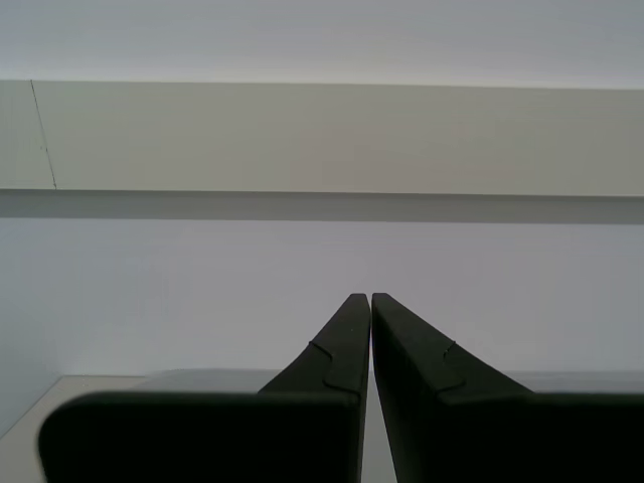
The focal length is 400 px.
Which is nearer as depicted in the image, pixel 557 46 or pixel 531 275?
pixel 557 46

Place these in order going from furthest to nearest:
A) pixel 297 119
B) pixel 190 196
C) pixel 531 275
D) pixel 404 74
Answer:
pixel 531 275 > pixel 190 196 > pixel 404 74 > pixel 297 119

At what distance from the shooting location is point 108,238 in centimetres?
53.2

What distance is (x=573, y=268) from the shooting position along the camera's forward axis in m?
0.558

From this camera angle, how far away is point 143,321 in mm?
577

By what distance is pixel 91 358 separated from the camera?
596mm

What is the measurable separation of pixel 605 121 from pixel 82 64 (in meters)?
0.574

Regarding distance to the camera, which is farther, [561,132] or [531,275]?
[531,275]

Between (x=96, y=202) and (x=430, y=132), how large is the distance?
16.85 inches

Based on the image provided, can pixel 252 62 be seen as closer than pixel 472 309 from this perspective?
Yes

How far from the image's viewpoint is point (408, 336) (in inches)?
3.01

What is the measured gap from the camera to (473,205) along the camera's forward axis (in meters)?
0.523

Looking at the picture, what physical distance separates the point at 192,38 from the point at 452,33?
0.934 ft

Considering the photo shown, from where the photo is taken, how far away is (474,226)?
0.534 metres

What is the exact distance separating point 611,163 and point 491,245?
16.8 cm

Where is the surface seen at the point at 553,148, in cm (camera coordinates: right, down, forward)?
(24.4, -10.4, 42.6)

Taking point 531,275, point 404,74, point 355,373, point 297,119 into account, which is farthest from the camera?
point 531,275

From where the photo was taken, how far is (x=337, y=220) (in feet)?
1.740

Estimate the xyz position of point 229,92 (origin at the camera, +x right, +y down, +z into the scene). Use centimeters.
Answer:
(-10.0, -15.4, 39.8)

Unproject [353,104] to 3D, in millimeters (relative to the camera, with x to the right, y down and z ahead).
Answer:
(25, -144, 404)

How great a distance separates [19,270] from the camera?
21.49 inches

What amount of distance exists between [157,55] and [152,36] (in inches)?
0.76

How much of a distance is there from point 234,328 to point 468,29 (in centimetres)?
48.8
